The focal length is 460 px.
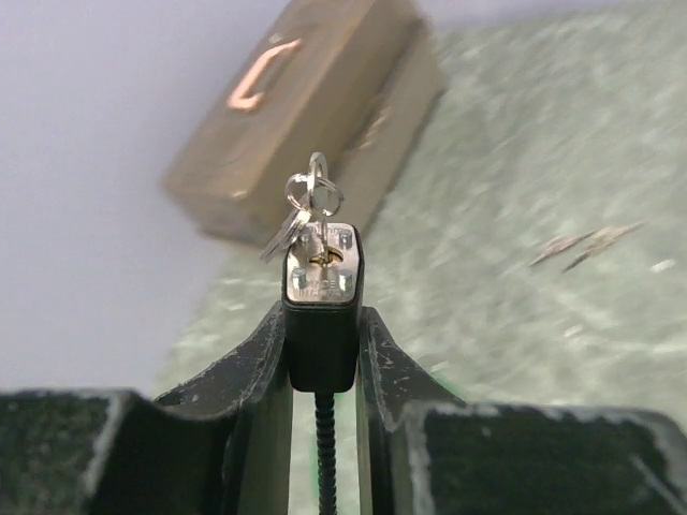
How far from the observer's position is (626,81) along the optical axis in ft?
1.909

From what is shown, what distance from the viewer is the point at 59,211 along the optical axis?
2.003 feet

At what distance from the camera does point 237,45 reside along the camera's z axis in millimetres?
773

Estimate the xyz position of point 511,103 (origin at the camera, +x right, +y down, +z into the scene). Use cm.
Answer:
(24.2, -22.2, 66.3)

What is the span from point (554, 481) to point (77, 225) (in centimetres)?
70.8

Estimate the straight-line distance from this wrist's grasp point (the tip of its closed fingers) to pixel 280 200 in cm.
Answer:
42.6

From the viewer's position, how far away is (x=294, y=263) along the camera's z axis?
11.6 cm

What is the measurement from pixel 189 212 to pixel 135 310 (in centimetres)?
19.2

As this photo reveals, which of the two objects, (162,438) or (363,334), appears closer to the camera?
(162,438)

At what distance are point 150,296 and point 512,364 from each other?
0.539m

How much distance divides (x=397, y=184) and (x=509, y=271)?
23.7 cm

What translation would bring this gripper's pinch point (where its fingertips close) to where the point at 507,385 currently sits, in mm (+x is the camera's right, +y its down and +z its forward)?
(169, 111, 313)

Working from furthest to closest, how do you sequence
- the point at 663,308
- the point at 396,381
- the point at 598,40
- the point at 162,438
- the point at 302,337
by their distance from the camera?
the point at 598,40 → the point at 663,308 → the point at 302,337 → the point at 396,381 → the point at 162,438

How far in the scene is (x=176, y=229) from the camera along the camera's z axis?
29.10 inches

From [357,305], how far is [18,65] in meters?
0.637

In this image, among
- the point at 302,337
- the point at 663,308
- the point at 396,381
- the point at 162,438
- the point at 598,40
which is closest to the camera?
the point at 162,438

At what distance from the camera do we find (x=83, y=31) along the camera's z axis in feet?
1.968

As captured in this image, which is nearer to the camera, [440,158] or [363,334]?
[363,334]

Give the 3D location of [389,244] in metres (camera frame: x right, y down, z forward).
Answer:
(0.063, -0.018, 0.640)

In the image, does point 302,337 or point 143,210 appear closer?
point 302,337

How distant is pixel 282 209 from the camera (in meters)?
0.565

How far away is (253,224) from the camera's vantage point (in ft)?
1.796

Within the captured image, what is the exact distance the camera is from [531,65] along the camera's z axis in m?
0.681

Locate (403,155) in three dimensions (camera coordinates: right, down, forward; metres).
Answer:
(0.091, -0.156, 0.707)

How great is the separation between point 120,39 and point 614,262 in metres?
0.678

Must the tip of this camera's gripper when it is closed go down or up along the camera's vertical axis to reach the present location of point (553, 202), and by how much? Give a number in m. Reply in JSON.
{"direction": "up", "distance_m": 0.084}

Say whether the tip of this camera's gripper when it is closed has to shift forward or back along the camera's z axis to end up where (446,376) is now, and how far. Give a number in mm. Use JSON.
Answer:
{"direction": "forward", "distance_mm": 351}
